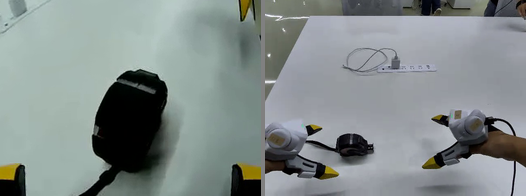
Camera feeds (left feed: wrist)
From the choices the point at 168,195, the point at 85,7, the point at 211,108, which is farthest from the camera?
the point at 85,7

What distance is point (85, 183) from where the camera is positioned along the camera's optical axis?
0.558 ft

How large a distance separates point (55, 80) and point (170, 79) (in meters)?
0.17

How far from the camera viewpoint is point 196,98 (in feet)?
0.78

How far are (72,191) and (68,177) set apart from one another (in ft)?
0.05

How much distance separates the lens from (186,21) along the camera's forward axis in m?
0.36

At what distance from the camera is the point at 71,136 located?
20.3 cm

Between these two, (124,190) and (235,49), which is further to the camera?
(235,49)

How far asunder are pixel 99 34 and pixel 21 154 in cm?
24.9

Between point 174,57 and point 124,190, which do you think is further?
point 174,57

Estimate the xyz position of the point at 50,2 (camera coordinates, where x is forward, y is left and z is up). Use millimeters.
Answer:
(441, 234, 269)

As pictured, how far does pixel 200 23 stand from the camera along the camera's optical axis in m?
0.36

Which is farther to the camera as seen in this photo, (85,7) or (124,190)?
(85,7)

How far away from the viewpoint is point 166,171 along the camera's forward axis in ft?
0.58

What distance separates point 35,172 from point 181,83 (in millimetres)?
222

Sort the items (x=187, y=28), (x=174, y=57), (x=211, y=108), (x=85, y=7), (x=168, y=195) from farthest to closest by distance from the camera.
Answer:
(x=85, y=7) → (x=187, y=28) → (x=174, y=57) → (x=211, y=108) → (x=168, y=195)

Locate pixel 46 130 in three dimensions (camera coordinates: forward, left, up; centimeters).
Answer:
(20.6, 10.2, -4.2)

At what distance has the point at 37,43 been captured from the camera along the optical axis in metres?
0.32

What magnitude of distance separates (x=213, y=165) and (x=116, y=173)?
10.5 centimetres

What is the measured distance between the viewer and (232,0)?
0.47 meters

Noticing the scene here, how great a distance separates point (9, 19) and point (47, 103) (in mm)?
361

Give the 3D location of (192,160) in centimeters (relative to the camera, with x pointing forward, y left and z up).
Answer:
(18.4, -6.7, -6.9)

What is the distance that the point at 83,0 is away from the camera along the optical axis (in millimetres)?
434
